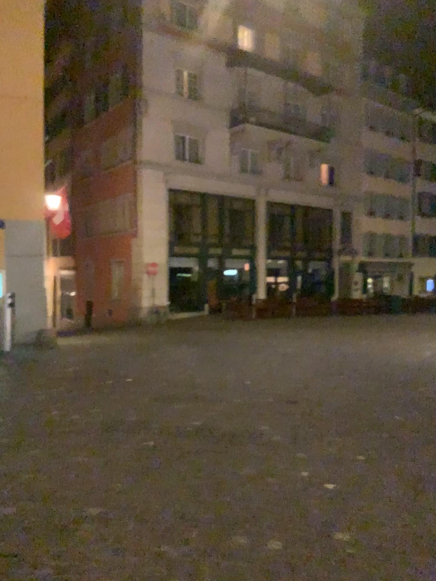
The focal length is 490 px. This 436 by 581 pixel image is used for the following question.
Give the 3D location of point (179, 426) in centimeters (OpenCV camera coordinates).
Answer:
(-38, 143, 489)

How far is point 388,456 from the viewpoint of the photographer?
165 inches

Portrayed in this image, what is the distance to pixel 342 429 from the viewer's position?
4.82 meters

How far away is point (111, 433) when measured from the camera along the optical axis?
186 inches

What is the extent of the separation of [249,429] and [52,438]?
1890 millimetres

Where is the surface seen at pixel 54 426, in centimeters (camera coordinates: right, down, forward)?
(-163, 143, 491)

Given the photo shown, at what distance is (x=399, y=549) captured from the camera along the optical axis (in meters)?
2.86

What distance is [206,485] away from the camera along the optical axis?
3611 millimetres

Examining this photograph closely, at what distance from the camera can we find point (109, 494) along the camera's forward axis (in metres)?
3.47

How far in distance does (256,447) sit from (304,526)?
1317 millimetres

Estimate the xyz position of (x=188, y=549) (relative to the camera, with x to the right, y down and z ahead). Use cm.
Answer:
(-16, 153, 281)

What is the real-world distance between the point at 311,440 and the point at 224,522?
1661 millimetres

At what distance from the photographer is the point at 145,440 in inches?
179

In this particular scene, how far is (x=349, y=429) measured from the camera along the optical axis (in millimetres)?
4824

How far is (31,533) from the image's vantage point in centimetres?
298
